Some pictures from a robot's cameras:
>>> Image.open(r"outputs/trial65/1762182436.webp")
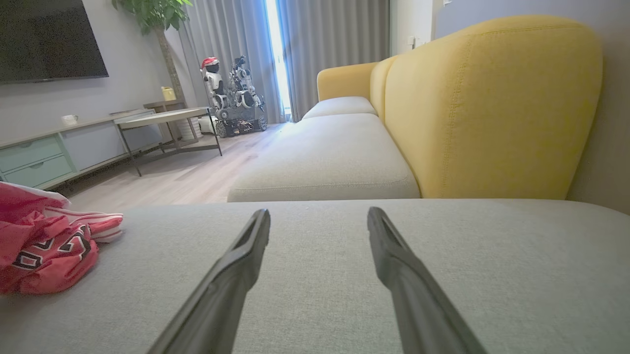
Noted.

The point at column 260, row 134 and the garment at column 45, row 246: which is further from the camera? The point at column 260, row 134
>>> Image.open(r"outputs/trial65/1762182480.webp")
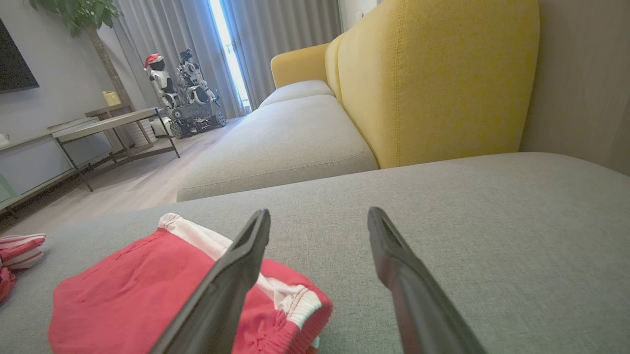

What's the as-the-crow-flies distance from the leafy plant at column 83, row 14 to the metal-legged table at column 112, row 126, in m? 1.75 m
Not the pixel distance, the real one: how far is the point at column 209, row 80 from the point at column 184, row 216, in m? 3.73 m
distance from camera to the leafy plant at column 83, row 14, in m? 2.38 m
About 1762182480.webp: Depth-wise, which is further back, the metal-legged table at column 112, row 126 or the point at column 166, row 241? The metal-legged table at column 112, row 126
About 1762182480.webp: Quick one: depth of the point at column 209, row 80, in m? 3.45 m
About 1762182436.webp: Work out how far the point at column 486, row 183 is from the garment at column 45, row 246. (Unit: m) 0.81 m
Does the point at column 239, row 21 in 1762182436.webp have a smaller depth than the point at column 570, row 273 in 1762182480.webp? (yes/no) No
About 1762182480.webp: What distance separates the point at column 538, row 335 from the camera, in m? 0.16 m
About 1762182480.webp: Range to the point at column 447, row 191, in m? 0.32 m
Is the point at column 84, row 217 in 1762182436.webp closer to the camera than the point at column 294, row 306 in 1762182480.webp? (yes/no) No
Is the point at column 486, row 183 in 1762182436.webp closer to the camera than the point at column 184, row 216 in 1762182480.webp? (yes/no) No
